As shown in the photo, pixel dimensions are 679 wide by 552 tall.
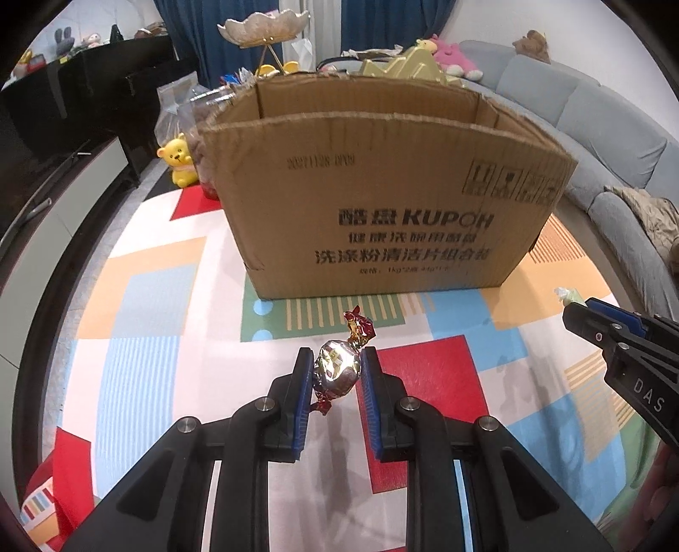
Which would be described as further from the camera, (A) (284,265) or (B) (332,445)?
(A) (284,265)

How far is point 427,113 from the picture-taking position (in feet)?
0.70

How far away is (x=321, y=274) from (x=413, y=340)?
8.8cm

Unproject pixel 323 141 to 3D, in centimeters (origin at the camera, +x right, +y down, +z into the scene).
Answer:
(-0.6, -7.1, 11.1)

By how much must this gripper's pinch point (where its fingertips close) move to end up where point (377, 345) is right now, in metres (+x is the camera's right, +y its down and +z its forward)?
(0.032, 0.009, 0.065)

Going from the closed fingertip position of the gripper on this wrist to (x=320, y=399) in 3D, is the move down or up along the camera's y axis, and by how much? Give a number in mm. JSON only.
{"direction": "down", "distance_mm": 19}

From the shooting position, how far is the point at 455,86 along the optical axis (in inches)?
7.37

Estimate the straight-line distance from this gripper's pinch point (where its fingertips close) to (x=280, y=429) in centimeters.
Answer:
6.5

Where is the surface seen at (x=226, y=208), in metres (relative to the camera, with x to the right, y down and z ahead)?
(-0.065, -0.047, 0.139)

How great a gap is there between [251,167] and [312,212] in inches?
1.77

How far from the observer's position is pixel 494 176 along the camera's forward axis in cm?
12.5

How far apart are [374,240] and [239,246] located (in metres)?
0.09

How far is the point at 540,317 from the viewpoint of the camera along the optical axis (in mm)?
203

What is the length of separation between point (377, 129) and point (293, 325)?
0.15m

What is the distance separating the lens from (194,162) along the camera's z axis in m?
0.28

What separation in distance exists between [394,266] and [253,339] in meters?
0.12

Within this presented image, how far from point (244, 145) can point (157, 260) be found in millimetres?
226

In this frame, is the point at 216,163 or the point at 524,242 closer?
the point at 216,163

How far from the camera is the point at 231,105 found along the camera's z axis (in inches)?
5.03

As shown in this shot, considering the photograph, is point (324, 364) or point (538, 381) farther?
point (538, 381)

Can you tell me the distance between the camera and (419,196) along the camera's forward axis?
0.456ft

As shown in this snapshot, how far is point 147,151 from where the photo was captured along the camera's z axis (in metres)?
1.42

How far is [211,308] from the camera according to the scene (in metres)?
0.22

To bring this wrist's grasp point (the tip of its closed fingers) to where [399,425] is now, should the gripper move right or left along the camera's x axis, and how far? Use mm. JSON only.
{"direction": "right", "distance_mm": 19}

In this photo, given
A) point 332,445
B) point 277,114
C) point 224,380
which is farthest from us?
point 277,114

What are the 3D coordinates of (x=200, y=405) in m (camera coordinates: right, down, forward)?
(-0.103, 0.088, 0.165)

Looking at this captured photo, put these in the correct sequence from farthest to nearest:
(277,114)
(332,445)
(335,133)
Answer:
(277,114) → (332,445) → (335,133)
